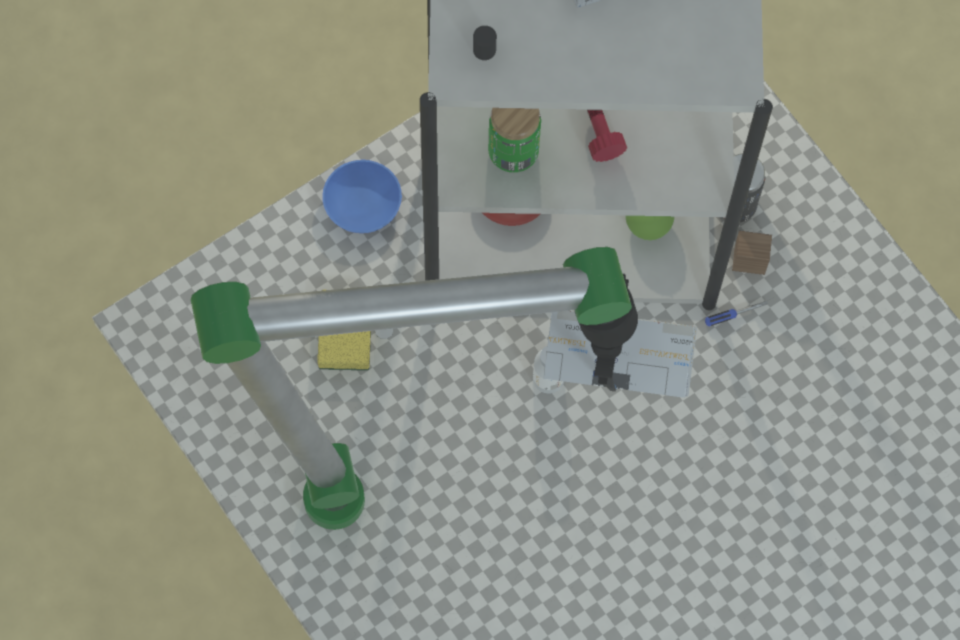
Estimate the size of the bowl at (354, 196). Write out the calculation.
True size ~ 11.4 cm
Opposite edges: (322, 196), (401, 196)
Size in pixels = 401 - 322 = 79 px
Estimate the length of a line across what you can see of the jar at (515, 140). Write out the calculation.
True size ~ 6.5 cm
Opposite edges: (488, 140), (539, 140)
Size in pixels = 539 - 488 = 51 px
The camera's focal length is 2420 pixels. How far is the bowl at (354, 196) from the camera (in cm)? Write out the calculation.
Distance from the camera = focal length * true size / size in pixels = 2420 * 11.4 / 79 = 349.2 cm
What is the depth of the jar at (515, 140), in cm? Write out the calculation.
Distance from the camera = focal length * true size / size in pixels = 2420 * 6.5 / 51 = 308.4 cm
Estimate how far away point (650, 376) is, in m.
3.00
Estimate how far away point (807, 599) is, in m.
3.30
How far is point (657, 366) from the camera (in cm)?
299.7
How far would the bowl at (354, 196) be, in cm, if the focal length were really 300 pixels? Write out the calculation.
Distance from the camera = focal length * true size / size in pixels = 300 * 11.4 / 79 = 43.3 cm
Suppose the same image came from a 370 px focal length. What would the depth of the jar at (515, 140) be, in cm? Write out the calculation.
Distance from the camera = focal length * true size / size in pixels = 370 * 6.5 / 51 = 47.2 cm
